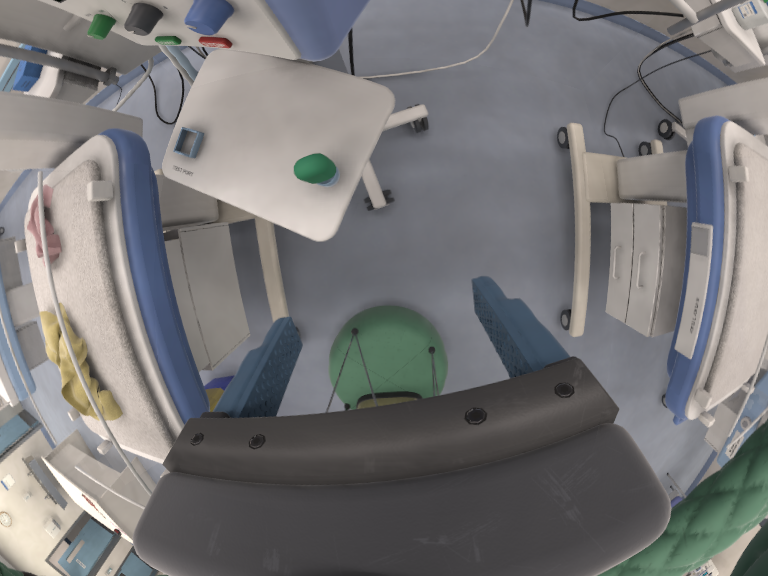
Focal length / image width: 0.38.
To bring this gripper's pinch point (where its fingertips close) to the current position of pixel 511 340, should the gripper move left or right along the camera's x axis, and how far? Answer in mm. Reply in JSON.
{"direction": "right", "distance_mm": 45}

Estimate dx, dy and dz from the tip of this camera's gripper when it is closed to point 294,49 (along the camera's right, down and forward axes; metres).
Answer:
(-0.076, -0.219, 0.033)

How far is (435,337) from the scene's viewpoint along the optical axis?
118.4cm

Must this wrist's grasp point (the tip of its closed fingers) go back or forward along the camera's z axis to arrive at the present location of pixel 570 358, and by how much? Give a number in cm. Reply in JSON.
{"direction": "back", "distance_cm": 7.8}

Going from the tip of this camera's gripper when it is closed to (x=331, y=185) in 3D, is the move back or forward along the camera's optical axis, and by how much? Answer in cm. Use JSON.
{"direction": "forward", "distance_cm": 27.0}

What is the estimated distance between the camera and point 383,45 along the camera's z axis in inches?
39.69

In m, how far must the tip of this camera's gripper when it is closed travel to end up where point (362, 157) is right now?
0.345

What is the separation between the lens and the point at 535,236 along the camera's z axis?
120.6cm

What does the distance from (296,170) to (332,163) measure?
56 mm

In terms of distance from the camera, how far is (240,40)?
0.177 m

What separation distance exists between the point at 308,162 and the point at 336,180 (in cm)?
10.2

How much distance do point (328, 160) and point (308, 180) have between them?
3.6cm

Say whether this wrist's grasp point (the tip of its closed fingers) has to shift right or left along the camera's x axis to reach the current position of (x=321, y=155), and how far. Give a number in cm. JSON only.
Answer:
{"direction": "left", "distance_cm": 7.5}

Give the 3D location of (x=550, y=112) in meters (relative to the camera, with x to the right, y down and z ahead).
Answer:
(0.781, -0.823, 1.046)

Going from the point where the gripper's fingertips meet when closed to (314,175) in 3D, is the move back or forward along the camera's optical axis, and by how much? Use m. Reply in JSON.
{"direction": "forward", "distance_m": 0.180}

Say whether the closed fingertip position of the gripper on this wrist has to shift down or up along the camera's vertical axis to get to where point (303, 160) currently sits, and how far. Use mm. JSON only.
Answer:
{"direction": "up", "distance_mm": 166}

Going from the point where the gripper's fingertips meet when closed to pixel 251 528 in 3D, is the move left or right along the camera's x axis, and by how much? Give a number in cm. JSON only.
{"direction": "left", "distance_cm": 2.3}

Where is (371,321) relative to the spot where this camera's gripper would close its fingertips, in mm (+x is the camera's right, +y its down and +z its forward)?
(-49, 119, 1003)

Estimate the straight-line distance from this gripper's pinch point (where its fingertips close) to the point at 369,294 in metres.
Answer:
1.161

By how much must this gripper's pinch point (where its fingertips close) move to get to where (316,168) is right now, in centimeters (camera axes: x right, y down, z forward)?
(-7.9, -15.6, 17.0)
